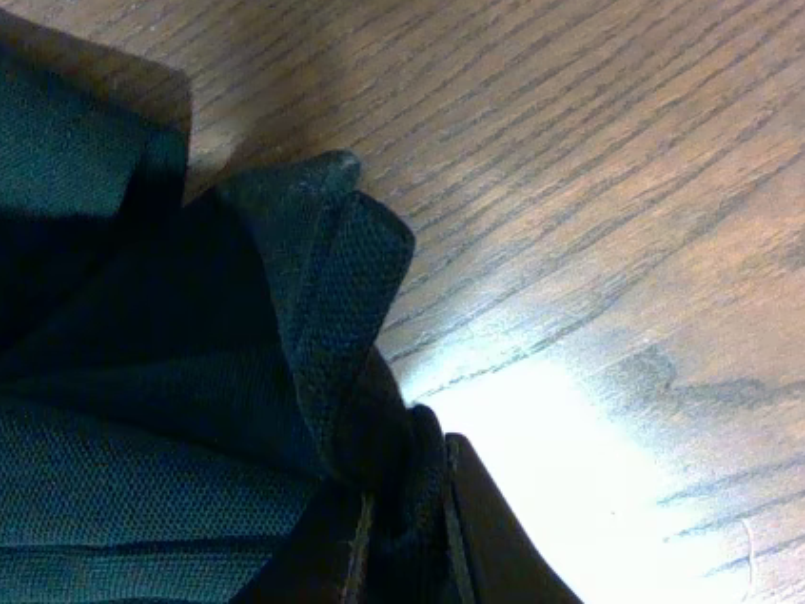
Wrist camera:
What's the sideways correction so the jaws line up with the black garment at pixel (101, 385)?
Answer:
6.8 centimeters to the left.
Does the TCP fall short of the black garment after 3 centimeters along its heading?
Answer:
Yep.
